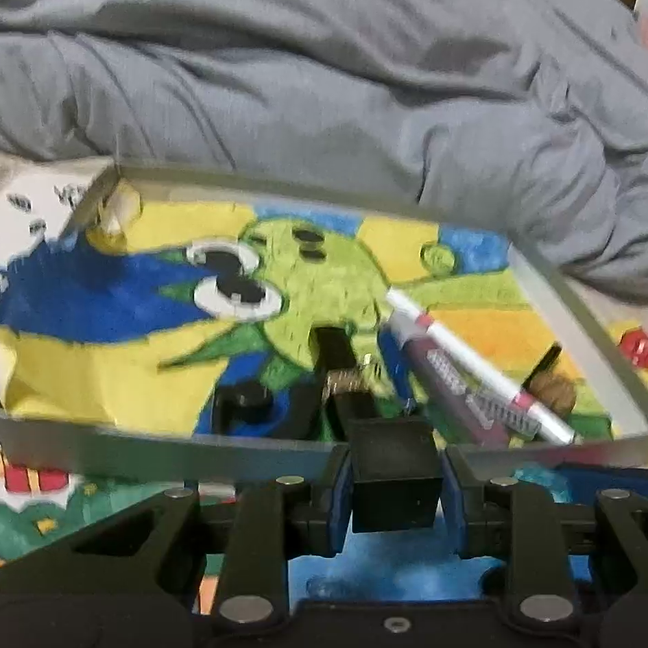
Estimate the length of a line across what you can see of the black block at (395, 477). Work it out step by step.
Physical size ≈ 3.2 cm
Opposite edges: (393, 419), (398, 529)
Size in the image = √((398 − 393)² + (529 − 419)²) = 110 px
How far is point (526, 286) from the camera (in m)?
0.422
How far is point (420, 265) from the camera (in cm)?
39.7
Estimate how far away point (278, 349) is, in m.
0.275
